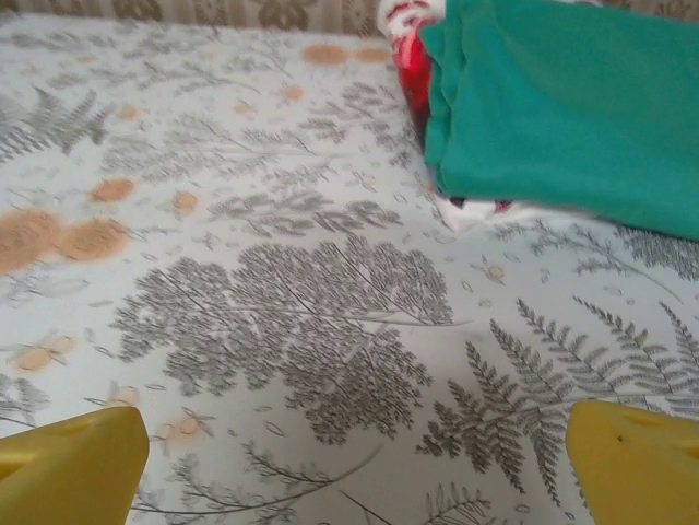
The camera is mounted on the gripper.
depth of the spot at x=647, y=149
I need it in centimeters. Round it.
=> ~21 cm.
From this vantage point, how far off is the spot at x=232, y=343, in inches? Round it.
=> ~7 in.
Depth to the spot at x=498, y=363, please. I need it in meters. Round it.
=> ~0.19 m.
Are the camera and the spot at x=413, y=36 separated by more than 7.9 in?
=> Yes.
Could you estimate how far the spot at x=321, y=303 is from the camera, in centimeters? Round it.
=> ~20 cm.
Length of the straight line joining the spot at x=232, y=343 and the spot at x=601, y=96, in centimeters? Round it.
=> ~22 cm.
